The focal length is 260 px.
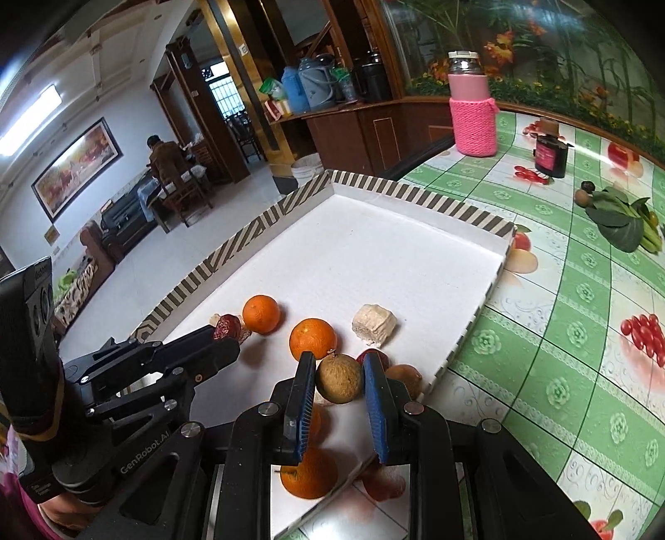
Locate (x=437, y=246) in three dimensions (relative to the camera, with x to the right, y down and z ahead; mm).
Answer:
(93, -44, 216)

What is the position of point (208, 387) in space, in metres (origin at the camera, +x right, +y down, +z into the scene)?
(-0.104, 0.076, 0.184)

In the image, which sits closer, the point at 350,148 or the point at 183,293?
the point at 183,293

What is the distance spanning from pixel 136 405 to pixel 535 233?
0.347 meters

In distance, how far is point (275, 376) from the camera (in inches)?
6.94

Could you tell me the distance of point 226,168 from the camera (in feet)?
9.815

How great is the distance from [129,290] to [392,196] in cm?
296.1

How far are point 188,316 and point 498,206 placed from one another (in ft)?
1.201

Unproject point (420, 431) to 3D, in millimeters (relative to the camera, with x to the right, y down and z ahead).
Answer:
(26, 41, 66)

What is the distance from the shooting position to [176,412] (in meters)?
0.094

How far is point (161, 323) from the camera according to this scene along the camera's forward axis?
0.217 metres

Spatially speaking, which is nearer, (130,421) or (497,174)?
(130,421)

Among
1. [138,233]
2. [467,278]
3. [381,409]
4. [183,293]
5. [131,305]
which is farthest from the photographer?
[138,233]

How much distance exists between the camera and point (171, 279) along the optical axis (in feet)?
6.294

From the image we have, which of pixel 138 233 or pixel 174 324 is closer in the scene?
pixel 174 324

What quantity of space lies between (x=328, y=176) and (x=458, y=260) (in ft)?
0.604

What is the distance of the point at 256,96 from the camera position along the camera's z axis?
4.889 feet

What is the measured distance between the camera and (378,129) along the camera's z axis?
1.164 metres

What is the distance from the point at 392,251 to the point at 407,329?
8.2 cm

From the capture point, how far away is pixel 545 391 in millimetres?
115

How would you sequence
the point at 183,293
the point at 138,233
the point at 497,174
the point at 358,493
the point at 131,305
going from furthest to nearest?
1. the point at 138,233
2. the point at 131,305
3. the point at 497,174
4. the point at 183,293
5. the point at 358,493

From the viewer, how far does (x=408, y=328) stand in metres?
0.175

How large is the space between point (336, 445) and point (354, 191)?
25.6cm
